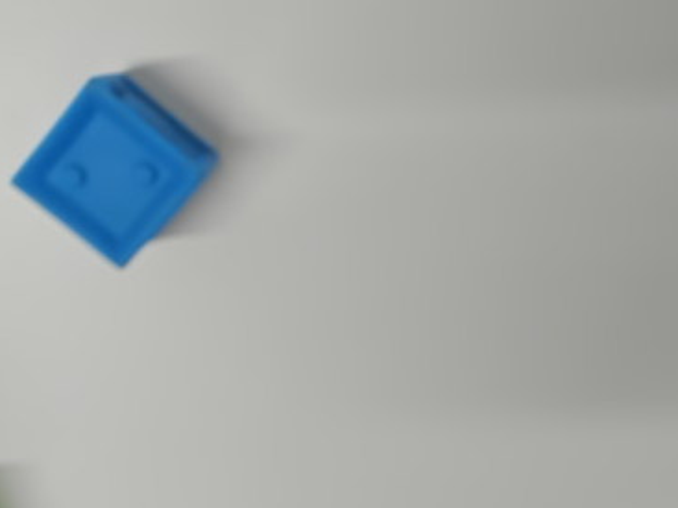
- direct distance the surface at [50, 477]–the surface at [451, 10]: 28.7 cm
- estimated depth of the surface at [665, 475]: 45.0 cm
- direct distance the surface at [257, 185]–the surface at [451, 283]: 9.9 cm
